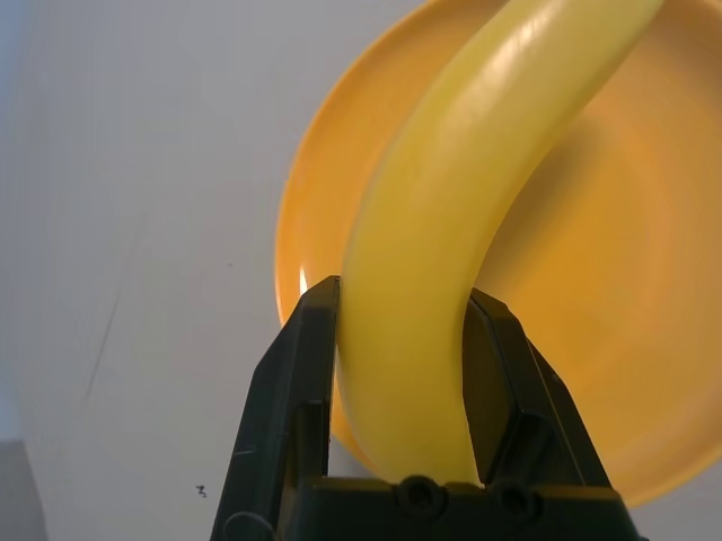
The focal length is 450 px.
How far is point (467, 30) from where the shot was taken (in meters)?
0.17

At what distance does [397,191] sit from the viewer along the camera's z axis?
10.3 centimetres

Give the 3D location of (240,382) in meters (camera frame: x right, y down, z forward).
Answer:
(-0.066, 0.061, 0.246)

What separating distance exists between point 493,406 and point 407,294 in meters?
0.03

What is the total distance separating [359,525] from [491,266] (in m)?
0.12

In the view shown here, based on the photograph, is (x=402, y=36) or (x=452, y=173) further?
(x=402, y=36)

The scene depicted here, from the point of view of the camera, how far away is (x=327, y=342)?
0.303 feet

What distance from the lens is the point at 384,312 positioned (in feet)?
0.34

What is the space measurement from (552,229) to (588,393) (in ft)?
0.18

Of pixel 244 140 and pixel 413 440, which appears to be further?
pixel 244 140

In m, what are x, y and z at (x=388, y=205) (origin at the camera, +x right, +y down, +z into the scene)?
(0.007, -0.016, 0.105)

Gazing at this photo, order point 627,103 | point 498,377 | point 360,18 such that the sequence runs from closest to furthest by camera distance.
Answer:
1. point 498,377
2. point 627,103
3. point 360,18

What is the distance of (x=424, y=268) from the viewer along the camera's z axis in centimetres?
10.2

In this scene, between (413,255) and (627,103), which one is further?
(627,103)

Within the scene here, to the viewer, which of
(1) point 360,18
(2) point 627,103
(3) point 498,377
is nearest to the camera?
(3) point 498,377

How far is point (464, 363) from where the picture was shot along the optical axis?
108mm

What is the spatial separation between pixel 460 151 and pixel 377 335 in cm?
4.6

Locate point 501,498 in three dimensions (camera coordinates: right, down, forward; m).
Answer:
(0.019, 0.030, 0.059)

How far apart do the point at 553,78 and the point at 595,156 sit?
0.07 meters

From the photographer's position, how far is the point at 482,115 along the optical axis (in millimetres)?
94

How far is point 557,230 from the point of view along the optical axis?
15.1 cm

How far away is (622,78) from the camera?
14.3cm
